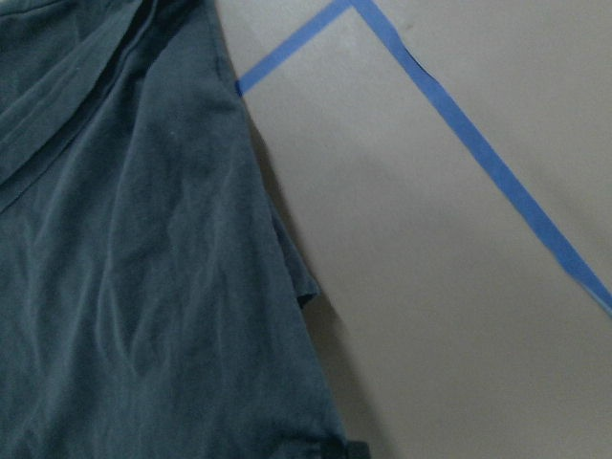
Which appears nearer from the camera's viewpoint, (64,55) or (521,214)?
(521,214)

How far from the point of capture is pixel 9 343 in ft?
0.94

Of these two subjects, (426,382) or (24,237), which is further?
(24,237)

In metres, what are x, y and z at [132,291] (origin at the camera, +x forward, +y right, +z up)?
(0.253, -0.100, -0.036)

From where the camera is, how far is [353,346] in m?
0.24

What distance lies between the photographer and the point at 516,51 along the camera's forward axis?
0.743 feet

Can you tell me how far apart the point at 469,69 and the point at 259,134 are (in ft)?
0.40

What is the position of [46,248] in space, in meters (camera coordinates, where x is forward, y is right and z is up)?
(0.280, -0.166, -0.013)

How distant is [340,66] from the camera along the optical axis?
0.829 feet

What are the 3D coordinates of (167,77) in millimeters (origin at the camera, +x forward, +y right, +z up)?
(275, -87, 93)

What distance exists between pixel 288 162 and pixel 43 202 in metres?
0.17

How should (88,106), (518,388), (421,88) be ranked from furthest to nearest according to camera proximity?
(88,106)
(421,88)
(518,388)

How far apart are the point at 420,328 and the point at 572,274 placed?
0.08 metres

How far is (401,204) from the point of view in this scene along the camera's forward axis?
237 mm

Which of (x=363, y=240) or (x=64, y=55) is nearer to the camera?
(x=363, y=240)

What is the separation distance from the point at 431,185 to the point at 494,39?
82 millimetres

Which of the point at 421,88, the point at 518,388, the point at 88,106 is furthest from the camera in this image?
the point at 88,106

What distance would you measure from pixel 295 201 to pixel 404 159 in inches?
2.57

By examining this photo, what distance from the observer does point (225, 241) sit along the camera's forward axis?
0.24 meters

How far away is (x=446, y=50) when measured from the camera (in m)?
0.24

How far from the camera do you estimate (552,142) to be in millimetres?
219

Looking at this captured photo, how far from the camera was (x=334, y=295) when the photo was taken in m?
0.24

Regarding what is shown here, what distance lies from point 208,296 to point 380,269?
0.305ft
